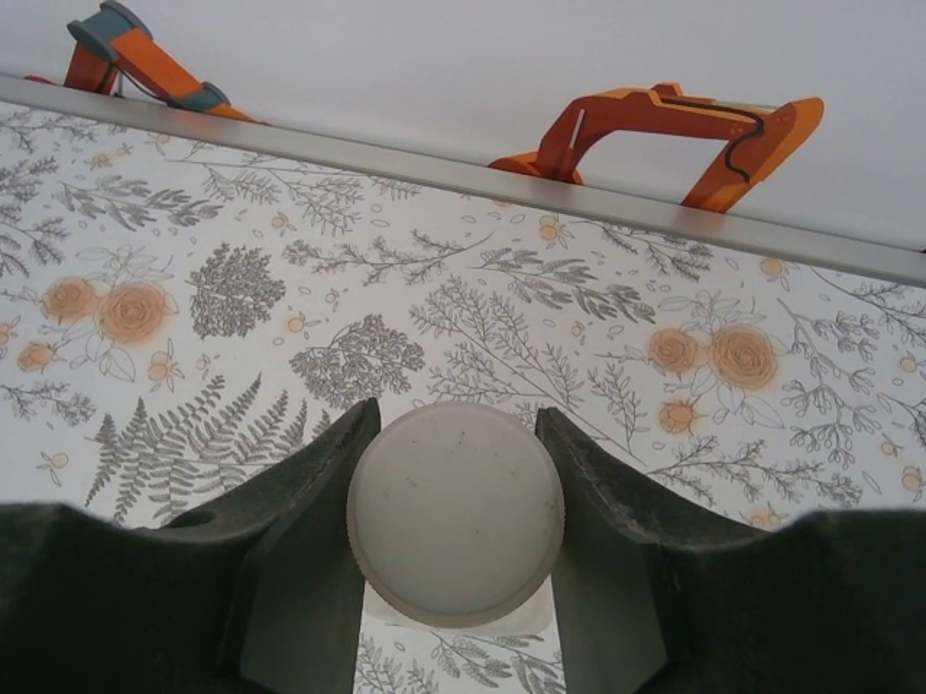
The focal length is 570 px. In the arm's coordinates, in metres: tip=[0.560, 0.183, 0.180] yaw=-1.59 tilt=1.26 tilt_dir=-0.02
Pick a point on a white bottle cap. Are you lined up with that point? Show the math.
White bottle cap: pixel (455, 511)
Going straight down, the gripper lands at: (462, 501)
Offset right in the picture ≈ 0.000 m
Offset up in the picture ≈ -0.028 m
Picture right, in the arm's axes = (cos(yaw), sin(yaw)) = (cos(-1.59), sin(-1.59)) = (-0.019, -1.000)
Picture up, in the arm's axes = (-sin(yaw), cos(yaw)) = (1.000, -0.019)
Move = offset right × picture right + offset up × picture up = 0.000 × (-0.019, -1.000) + (-0.028) × (1.000, -0.019) = (-0.028, 0.001) m
Goal = tip + move = (0.560, 0.183) + (-0.028, 0.001) = (0.532, 0.184) m
Distance to move = √((-0.028)² + 0.001²) = 0.028 m
Lined up (within 0.02 m)? 0.028 ≥ 0.02, so no
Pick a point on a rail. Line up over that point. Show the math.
Rail: pixel (433, 169)
Going straight down, the gripper lands at: (462, 501)
Offset right in the picture ≈ -0.021 m
Offset up in the picture ≈ 0.219 m
Picture right, in the arm's axes = (cos(yaw), sin(yaw)) = (cos(-1.59), sin(-1.59)) = (-0.019, -1.000)
Picture up, in the arm's axes = (-sin(yaw), cos(yaw)) = (1.000, -0.019)
Move = offset right × picture right + offset up × picture up = -0.021 × (-0.019, -1.000) + 0.219 × (1.000, -0.019) = (0.219, 0.017) m
Goal = tip + move = (0.560, 0.183) + (0.219, 0.017) = (0.779, 0.200) m
Distance to move = √(0.219² + 0.017²) = 0.220 m
Already lined up (within 0.02 m)? 0.220 ≥ 0.02, so no
